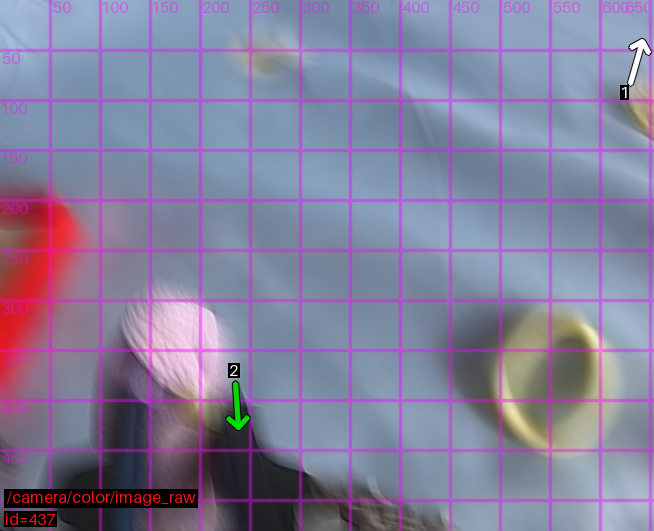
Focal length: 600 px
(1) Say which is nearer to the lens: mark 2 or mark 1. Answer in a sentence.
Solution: Mark 2 is nearer.
